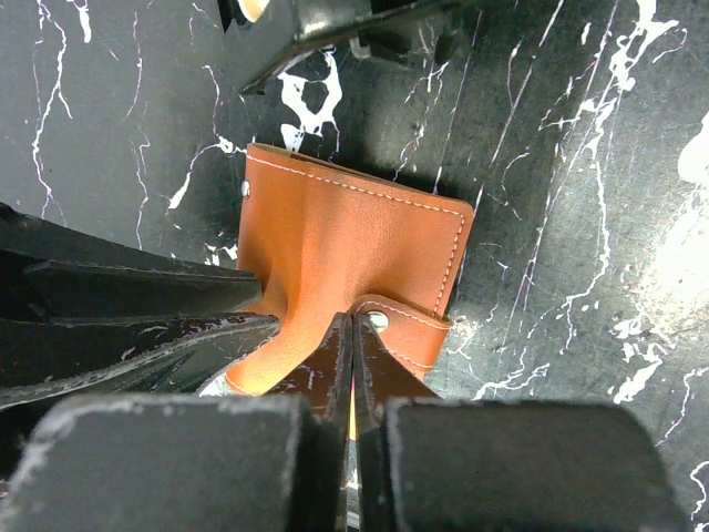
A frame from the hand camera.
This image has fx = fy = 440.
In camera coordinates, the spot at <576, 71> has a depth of 0.13 m.
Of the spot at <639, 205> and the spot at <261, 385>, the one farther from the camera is the spot at <261, 385>.
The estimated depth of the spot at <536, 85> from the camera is 0.13 m.
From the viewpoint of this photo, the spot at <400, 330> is 0.15 m away.
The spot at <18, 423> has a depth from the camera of 0.10 m.
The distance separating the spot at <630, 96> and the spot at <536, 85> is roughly 0.03 m.
